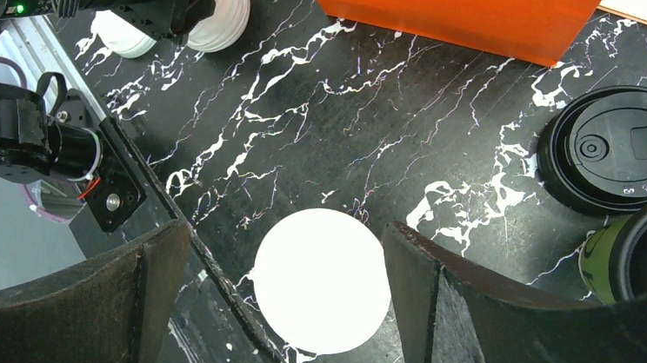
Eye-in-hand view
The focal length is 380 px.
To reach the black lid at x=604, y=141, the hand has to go right.
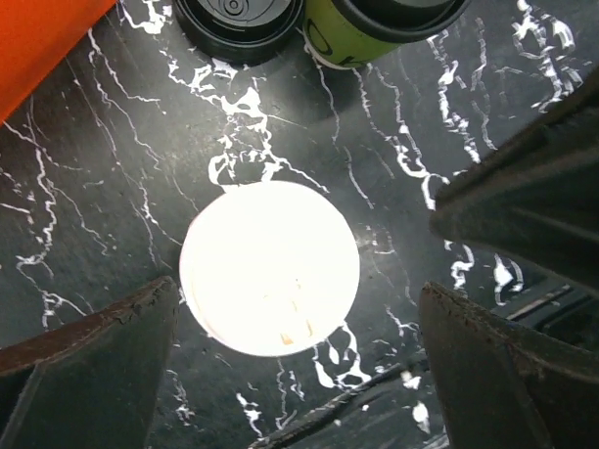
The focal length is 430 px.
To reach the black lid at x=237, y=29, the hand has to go left.
